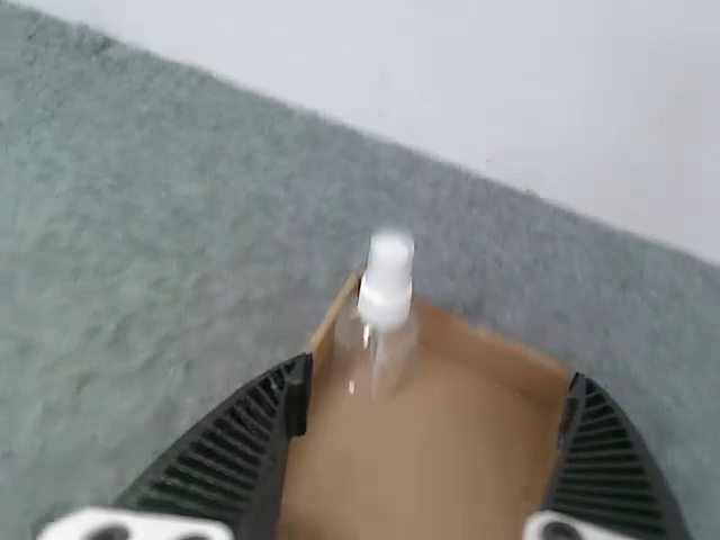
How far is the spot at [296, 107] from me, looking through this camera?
Roughly 59.7 cm
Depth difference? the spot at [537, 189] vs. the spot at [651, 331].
Roughly 9.9 cm
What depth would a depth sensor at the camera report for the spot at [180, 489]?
Roughly 9.5 cm
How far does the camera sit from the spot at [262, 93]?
Roughly 59.8 cm
